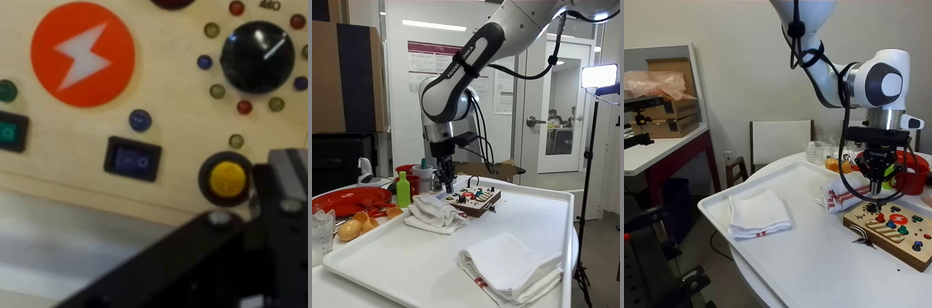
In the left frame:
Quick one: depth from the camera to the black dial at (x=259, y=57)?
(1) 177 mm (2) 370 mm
1
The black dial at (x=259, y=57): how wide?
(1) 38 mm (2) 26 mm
2
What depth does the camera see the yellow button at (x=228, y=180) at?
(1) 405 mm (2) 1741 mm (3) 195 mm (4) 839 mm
3
